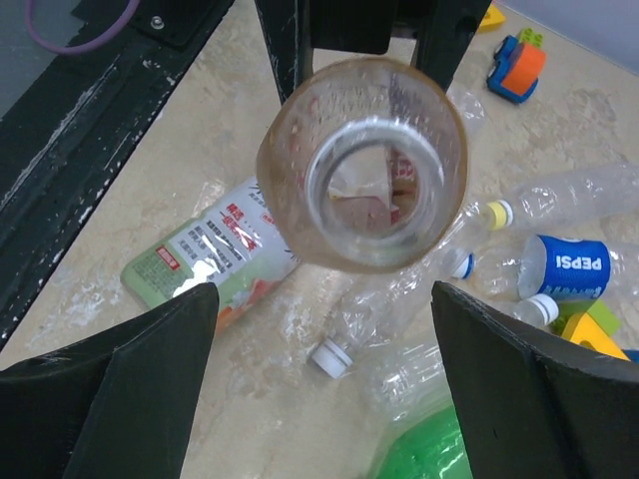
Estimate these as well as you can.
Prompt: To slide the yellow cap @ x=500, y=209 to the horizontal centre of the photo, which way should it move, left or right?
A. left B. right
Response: A

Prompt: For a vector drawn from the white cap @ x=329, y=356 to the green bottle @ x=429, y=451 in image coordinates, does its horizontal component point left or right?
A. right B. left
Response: A

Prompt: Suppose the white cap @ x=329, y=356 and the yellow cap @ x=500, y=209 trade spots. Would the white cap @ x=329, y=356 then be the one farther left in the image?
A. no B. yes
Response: A

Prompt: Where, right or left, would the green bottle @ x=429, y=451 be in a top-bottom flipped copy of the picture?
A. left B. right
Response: B

